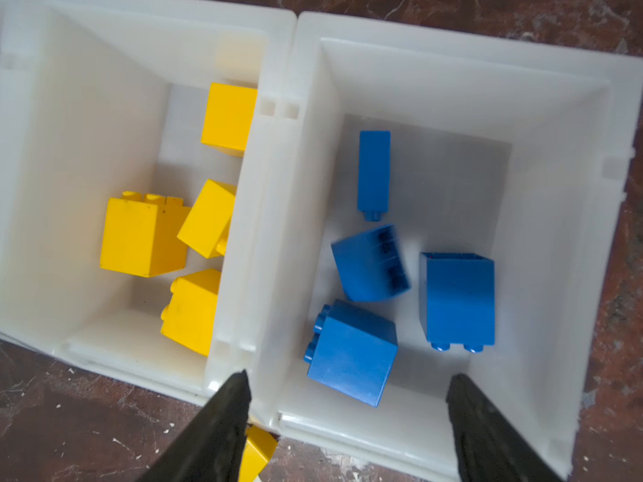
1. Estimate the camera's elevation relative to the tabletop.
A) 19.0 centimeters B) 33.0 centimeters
A
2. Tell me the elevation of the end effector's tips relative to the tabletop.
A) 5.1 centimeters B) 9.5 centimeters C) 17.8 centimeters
B
